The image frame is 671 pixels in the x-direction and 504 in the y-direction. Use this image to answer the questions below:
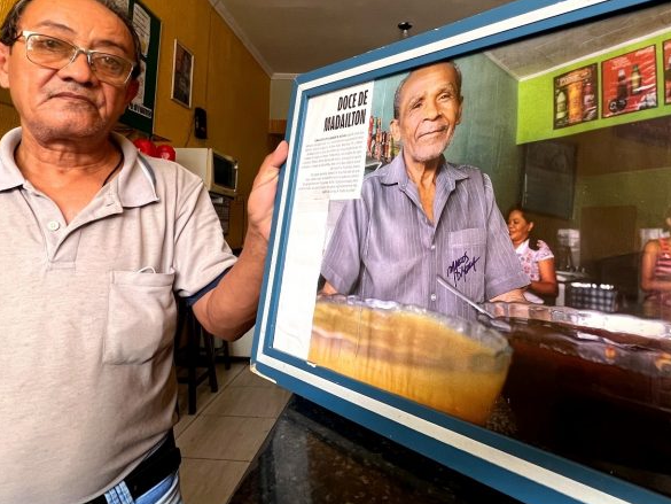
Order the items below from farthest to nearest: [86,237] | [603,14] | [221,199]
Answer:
1. [221,199]
2. [86,237]
3. [603,14]

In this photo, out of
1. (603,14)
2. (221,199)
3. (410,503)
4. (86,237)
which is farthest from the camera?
(221,199)

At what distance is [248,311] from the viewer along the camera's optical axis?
76 cm

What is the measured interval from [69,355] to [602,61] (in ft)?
2.58

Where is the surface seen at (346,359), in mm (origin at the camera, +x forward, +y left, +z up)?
(522, -15, -136)

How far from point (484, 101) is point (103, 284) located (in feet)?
2.08

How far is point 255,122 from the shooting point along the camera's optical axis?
4.14m

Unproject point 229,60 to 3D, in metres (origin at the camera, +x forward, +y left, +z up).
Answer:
(3.43, 0.89, 1.61)

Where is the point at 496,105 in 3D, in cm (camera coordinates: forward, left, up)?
(42, -17, 15)

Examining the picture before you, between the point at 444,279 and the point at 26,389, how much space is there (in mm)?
644

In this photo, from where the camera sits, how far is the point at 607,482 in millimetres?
332

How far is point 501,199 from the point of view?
411 millimetres

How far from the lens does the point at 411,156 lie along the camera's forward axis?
49 cm

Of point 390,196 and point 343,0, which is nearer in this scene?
point 390,196

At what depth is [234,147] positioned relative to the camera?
365 centimetres

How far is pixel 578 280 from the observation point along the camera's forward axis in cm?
36

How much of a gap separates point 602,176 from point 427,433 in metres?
0.30

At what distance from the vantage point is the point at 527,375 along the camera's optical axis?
39 centimetres

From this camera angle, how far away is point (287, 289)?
606mm

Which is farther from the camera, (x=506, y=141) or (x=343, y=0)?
(x=343, y=0)

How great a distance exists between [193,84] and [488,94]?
2.82 meters

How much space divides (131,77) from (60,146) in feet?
0.59
